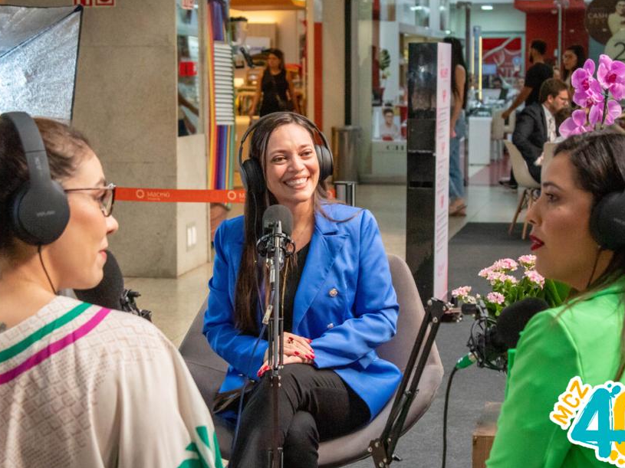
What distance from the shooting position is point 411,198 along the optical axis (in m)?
5.72

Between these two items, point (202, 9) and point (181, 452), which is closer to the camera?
point (181, 452)

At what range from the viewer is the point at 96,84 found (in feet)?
22.8

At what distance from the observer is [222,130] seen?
25.2 feet

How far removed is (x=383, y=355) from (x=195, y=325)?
0.61 meters

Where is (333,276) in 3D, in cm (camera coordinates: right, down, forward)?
(6, 13, 300)

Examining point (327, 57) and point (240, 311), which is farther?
point (327, 57)

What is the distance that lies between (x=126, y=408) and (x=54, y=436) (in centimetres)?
10

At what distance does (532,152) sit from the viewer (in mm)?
9001

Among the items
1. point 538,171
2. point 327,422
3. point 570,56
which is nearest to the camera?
point 327,422

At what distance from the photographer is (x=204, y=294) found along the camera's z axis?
6617 mm

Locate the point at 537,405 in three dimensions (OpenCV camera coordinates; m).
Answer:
(0.33, 0.25, 1.53)

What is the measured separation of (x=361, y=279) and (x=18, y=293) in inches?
69.2

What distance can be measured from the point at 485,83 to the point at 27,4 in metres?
13.7

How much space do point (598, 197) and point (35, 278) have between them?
35.8 inches

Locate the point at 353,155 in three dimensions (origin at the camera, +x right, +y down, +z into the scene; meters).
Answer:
(0.53, -1.02, 13.27)

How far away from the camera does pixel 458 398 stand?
4.64m

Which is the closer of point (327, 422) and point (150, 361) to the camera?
point (150, 361)

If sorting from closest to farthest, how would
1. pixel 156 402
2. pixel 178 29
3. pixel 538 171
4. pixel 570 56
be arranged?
pixel 156 402 → pixel 178 29 → pixel 538 171 → pixel 570 56

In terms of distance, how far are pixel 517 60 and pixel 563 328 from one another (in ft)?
63.1

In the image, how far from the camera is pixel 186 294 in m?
6.63

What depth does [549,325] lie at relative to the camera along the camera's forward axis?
1.52m

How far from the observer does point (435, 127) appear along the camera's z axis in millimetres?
5606
